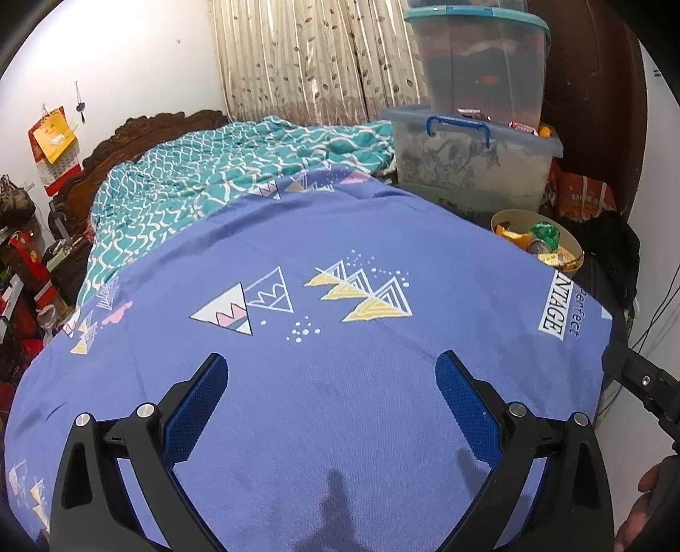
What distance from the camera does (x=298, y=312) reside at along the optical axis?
0.310 m

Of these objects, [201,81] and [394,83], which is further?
[201,81]

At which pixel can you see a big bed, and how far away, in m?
(298, 404), 0.220 m

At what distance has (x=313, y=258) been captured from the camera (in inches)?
15.43

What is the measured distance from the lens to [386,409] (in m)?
0.205

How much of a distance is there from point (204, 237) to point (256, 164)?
0.598 meters

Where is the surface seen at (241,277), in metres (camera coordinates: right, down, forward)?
(-0.141, -0.012, 0.383)

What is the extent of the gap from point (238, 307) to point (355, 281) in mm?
160

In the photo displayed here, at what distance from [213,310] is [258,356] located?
0.117 metres

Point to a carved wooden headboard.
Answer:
[128,136]

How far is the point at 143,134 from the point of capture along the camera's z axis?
4.720 ft

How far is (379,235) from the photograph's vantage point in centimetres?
41.5

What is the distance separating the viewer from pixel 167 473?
4.1 cm

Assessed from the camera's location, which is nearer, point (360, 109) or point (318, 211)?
point (318, 211)

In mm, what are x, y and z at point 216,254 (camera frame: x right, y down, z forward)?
(-218, -59, 452)

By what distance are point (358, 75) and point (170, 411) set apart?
157.1 cm

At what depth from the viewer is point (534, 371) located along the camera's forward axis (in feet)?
0.642

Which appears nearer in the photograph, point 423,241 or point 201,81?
point 423,241

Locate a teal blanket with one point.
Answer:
[204,170]

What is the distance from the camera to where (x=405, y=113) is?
0.509 metres
